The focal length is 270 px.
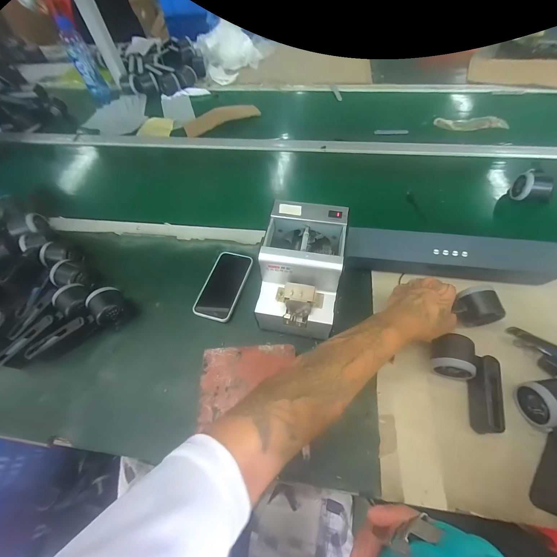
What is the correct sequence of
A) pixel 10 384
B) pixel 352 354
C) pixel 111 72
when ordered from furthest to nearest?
pixel 111 72
pixel 10 384
pixel 352 354

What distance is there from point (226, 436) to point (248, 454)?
0.025 meters

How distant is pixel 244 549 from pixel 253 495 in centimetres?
27.2

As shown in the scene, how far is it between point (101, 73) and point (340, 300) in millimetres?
1227

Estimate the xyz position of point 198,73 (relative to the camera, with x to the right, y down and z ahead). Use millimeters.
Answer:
(-296, -758, 1003)

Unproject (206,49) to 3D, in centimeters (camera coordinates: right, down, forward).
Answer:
(-28.8, -91.2, 107.9)

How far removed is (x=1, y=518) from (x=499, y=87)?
201.8cm

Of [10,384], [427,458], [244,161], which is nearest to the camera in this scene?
[427,458]

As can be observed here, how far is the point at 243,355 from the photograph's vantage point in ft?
1.374

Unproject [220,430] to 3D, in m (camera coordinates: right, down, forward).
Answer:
(-0.050, 0.132, 0.232)

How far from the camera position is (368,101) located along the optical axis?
0.954 meters

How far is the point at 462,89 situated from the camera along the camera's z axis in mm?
904

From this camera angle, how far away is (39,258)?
541 mm

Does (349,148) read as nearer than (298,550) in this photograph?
No

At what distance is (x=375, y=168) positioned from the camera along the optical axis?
71.0 centimetres

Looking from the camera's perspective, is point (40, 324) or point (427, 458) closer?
point (427, 458)

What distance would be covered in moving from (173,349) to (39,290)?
0.965 ft

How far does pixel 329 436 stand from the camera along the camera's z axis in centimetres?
38.6

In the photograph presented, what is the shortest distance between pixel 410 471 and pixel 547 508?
151 mm

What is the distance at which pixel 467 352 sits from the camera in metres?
0.393

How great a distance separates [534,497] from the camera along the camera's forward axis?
0.330 metres

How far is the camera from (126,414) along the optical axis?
1.397 feet

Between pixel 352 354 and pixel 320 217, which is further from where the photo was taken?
pixel 320 217
